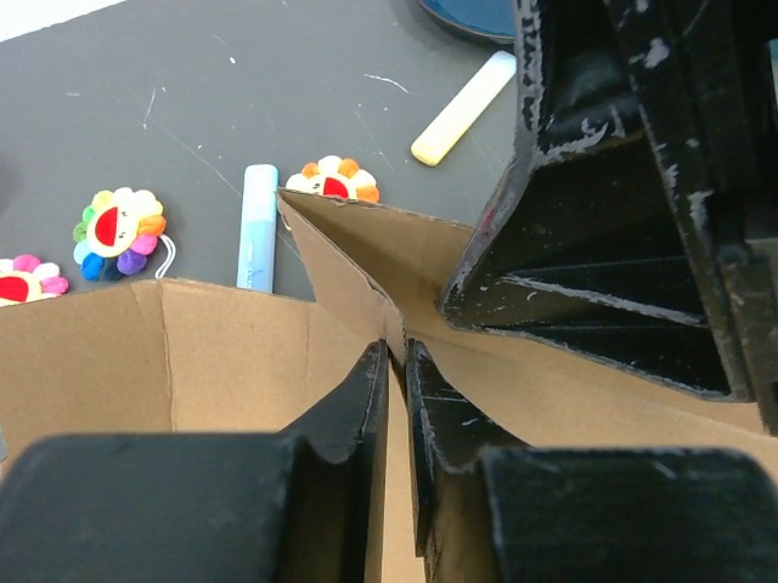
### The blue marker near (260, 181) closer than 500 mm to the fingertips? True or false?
True

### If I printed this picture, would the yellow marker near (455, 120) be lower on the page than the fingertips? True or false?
False

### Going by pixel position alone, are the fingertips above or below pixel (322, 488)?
Above

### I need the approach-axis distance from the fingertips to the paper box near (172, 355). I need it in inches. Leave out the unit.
1.0

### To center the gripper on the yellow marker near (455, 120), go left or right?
right

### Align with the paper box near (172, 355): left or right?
left

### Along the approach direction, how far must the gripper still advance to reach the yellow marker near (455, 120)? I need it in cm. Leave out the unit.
24.1

